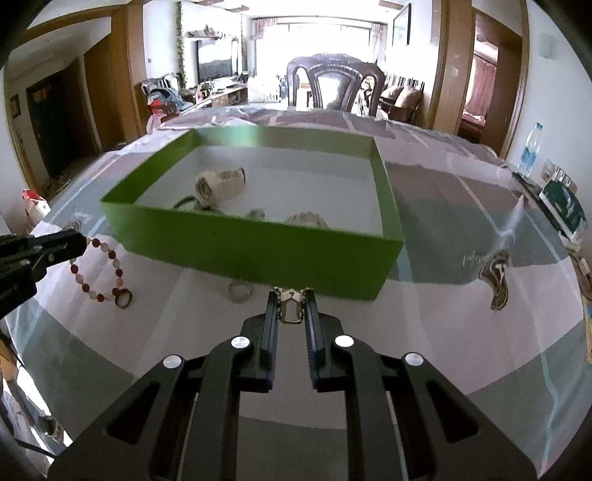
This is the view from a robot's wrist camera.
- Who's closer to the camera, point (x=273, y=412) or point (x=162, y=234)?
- Point (x=273, y=412)
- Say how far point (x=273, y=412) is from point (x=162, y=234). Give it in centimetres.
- 16 centimetres
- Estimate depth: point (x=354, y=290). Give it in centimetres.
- 18 centimetres
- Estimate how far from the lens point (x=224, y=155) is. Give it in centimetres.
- 33 centimetres
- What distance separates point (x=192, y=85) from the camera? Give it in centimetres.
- 305 centimetres
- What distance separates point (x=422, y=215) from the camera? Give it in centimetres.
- 27 centimetres
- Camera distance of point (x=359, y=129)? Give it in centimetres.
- 52 centimetres
